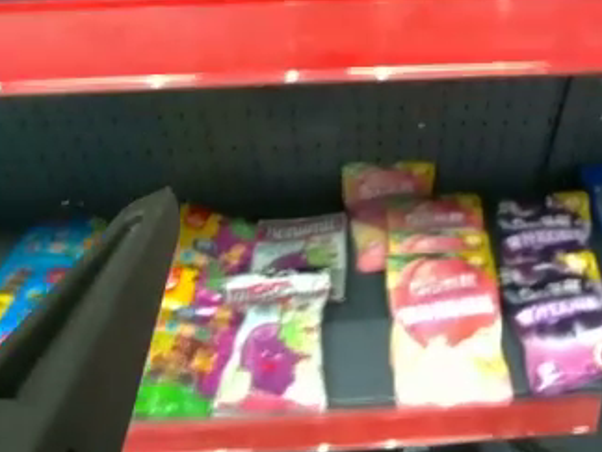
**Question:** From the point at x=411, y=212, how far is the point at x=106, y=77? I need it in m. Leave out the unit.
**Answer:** 0.481

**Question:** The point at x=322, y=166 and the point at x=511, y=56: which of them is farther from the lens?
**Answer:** point at x=322, y=166

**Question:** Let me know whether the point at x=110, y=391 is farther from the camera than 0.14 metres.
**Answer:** nope

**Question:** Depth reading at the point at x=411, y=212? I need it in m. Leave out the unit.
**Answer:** 0.719

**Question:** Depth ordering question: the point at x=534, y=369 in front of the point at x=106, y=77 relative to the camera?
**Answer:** nope

